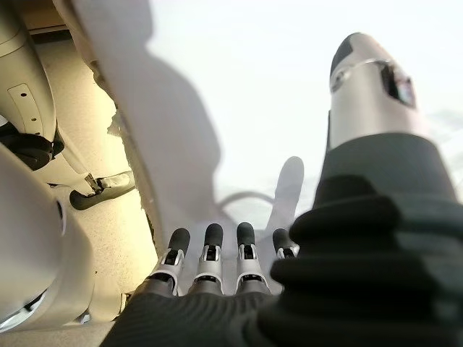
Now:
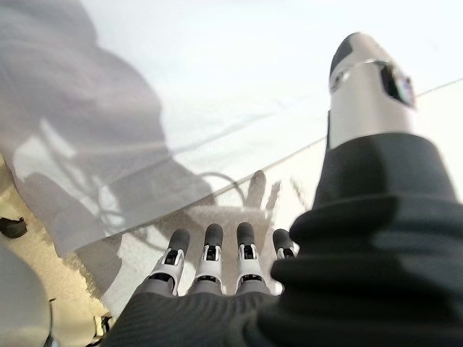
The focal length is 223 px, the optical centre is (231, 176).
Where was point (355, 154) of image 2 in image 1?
on the gripper
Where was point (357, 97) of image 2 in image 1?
on the gripper
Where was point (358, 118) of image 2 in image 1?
on the gripper
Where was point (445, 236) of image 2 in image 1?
on the gripper
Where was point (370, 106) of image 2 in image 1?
on the gripper
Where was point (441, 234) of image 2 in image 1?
on the gripper
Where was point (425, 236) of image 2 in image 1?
on the gripper
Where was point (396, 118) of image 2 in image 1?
on the gripper
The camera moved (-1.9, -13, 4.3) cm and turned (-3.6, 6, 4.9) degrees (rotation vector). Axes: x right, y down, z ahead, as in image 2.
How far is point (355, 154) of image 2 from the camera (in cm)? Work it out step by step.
Match in image 1: it moves with the camera, so can't triangulate
Estimated depth ≈ 5.9 cm
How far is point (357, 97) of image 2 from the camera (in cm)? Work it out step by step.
Match in image 1: it moves with the camera, so can't triangulate
Estimated depth ≈ 6.8 cm
